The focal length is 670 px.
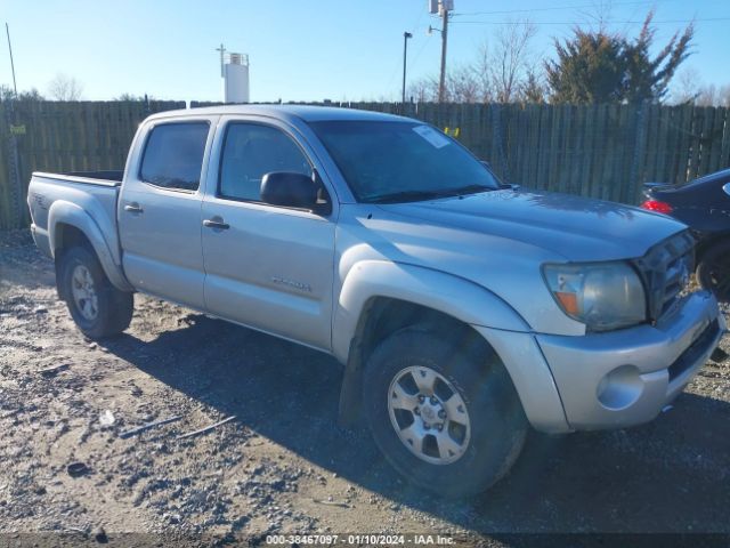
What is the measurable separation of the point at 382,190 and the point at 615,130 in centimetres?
940

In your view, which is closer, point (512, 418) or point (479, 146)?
point (512, 418)

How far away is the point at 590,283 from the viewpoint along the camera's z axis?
9.82 ft

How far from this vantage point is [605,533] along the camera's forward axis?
3105mm

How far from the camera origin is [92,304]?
5914 mm

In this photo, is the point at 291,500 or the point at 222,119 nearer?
the point at 291,500

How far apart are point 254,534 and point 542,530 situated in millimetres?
1347

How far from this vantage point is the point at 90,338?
5.95 meters

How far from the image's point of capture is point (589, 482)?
3545 millimetres

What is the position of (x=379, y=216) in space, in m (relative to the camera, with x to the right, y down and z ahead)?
(0.08, -0.31, 3.61)

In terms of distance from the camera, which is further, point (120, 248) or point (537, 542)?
point (120, 248)

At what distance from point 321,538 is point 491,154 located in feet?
33.2

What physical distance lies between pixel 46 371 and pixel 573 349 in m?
4.10

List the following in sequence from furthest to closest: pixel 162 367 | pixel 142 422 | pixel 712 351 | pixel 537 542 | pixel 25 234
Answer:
pixel 25 234 → pixel 162 367 → pixel 142 422 → pixel 712 351 → pixel 537 542

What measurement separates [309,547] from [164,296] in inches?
103

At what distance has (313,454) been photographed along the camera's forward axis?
12.9 ft

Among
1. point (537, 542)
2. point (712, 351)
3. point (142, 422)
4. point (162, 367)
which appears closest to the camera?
point (537, 542)

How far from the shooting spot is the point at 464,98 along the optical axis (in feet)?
100

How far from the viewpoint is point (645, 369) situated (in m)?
2.99

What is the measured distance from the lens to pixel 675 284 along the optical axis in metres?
3.51

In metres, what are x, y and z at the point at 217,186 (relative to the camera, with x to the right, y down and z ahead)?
(-1.00, -0.59, 4.54)

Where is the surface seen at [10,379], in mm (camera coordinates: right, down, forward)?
(-2662, 793, 5059)

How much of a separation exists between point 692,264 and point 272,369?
3.01 metres
